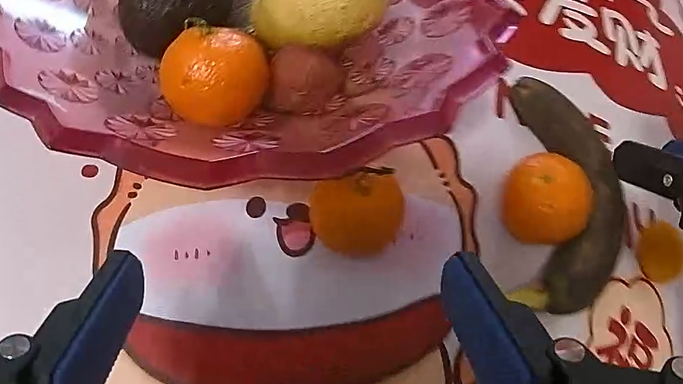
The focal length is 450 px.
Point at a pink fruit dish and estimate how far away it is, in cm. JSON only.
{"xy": [58, 55], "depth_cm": 18.8}
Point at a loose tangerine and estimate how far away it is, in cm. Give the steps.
Pixel: (357, 212)
Edge pixels: (312, 229), (404, 201)
Size in pixels = √((404 - 312)² + (229 - 201)²) = 96 px
Real size ≈ 3.9 cm
Depth = focal length · real size / size in pixels = 450 · 3.9 / 96 = 18.3 cm
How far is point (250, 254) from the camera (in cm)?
18.9
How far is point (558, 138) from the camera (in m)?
0.209
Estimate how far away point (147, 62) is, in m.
0.222
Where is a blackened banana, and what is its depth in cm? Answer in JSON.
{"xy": [601, 233], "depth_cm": 17.2}
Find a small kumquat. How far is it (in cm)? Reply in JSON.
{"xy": [661, 251], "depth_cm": 17.4}
